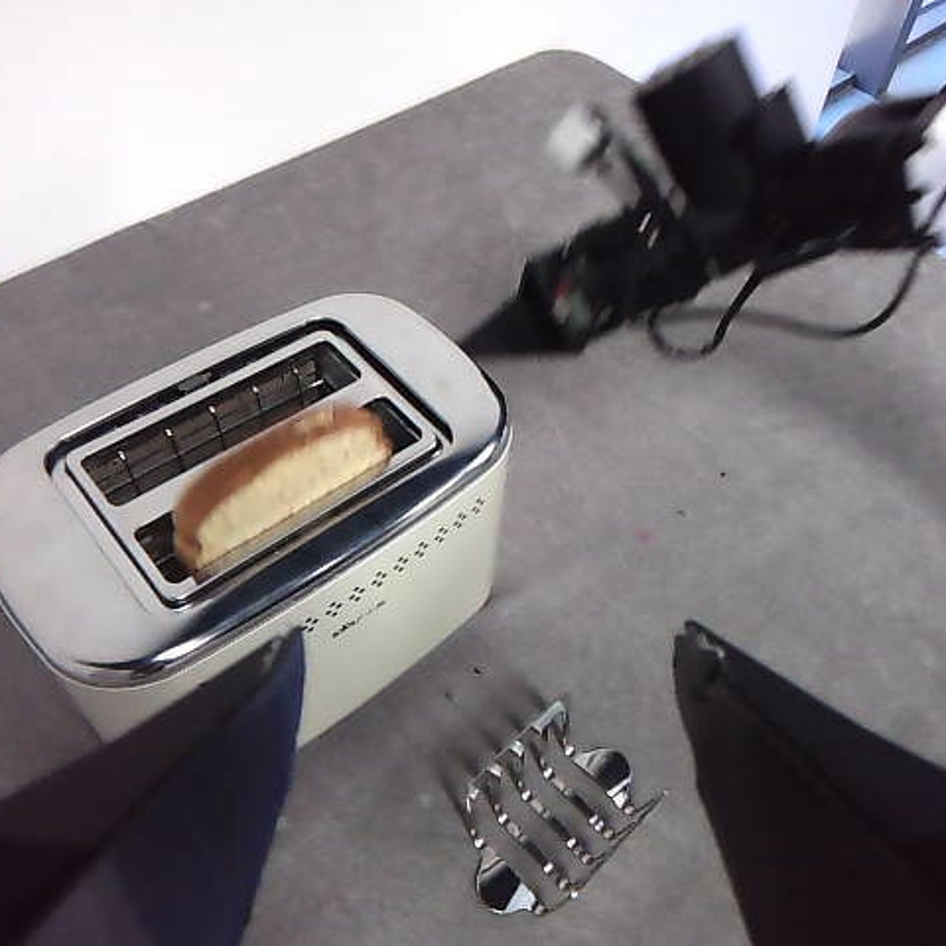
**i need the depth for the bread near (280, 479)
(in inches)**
15.4 inches.

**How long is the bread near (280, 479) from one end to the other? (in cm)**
10.9 centimeters.

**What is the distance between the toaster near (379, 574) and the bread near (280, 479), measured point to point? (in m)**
0.073 meters.

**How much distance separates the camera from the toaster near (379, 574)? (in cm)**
43.4 centimeters.

